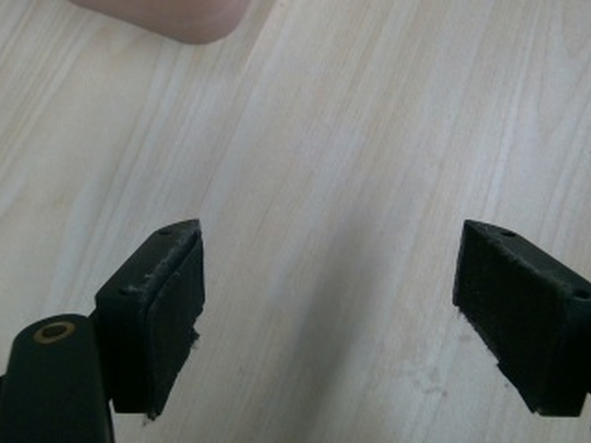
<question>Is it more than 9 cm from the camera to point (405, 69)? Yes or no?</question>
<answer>yes</answer>
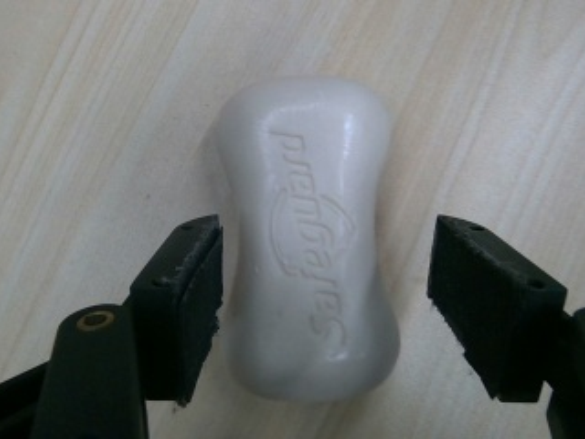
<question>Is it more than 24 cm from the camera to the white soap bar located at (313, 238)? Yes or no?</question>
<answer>no</answer>
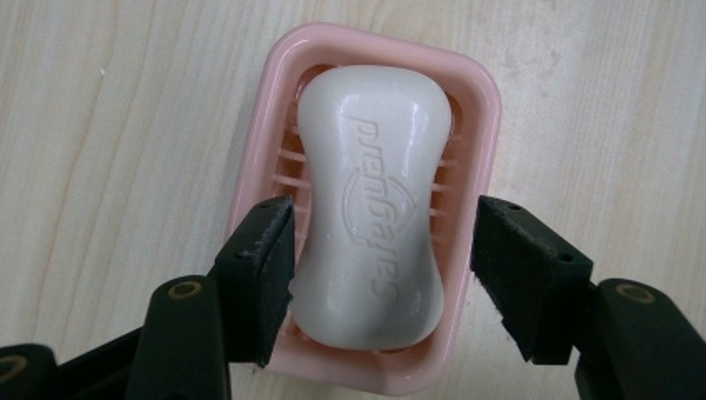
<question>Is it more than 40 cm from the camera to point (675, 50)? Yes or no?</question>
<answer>no</answer>
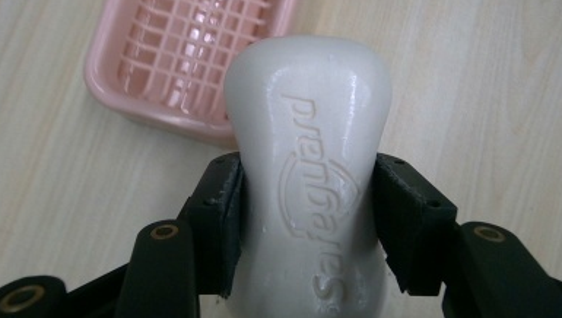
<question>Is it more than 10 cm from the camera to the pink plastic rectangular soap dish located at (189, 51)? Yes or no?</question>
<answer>yes</answer>
